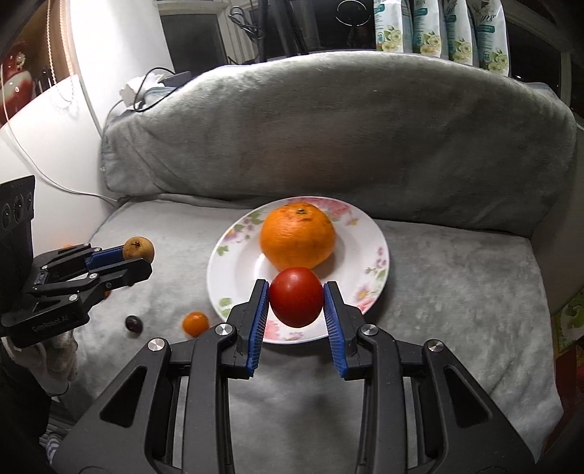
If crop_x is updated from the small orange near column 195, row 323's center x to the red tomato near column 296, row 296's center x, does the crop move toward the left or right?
right
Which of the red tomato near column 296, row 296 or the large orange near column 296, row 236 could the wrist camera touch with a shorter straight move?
the red tomato
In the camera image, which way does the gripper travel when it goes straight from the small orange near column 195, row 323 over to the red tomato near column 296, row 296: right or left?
right
